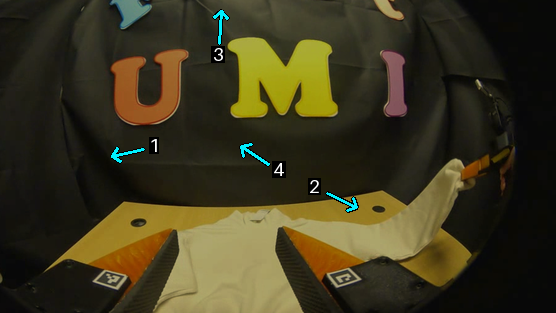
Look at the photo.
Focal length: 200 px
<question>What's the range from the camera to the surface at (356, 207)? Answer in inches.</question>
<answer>26.1 inches</answer>
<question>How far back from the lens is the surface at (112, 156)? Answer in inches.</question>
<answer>20.7 inches</answer>
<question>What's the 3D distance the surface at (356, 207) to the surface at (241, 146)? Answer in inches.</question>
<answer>18.9 inches</answer>
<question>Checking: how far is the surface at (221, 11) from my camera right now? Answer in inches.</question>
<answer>19.4 inches</answer>
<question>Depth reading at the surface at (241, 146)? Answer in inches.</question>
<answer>24.0 inches</answer>
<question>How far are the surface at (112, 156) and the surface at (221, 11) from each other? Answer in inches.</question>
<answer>28.6 inches</answer>
